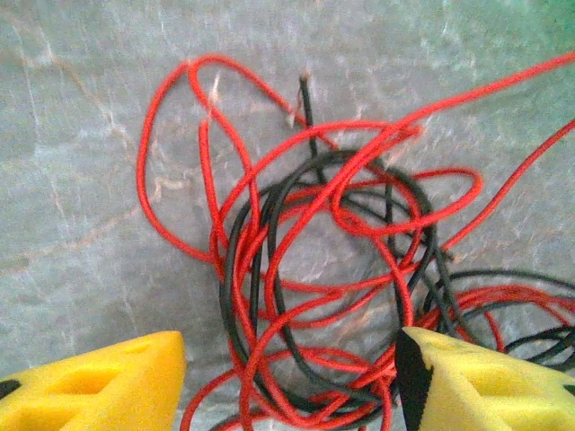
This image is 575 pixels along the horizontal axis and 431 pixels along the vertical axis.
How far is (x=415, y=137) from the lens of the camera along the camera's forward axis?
191 millimetres

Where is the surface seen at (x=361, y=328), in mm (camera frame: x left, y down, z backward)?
(-37, 53, -166)

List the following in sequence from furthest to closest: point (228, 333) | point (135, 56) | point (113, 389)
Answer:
1. point (135, 56)
2. point (228, 333)
3. point (113, 389)

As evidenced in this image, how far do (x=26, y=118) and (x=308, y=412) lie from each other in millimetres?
160

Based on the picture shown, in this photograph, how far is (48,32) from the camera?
141mm

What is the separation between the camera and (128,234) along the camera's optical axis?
0.14m

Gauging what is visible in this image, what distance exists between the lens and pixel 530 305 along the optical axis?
20.0cm

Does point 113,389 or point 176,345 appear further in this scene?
point 176,345

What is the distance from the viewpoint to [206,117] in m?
0.16

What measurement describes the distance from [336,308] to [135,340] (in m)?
0.10

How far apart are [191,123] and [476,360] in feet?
0.44

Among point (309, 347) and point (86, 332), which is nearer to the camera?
point (86, 332)

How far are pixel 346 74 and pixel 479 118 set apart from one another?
0.09 m

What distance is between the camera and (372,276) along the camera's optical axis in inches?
6.74

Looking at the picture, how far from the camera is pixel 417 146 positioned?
0.19 meters

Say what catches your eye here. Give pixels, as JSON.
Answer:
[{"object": "cables", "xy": [332, 242]}]

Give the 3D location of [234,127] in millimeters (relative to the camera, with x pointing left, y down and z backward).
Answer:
(22, -40, -160)

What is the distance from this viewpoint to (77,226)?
0.443 ft
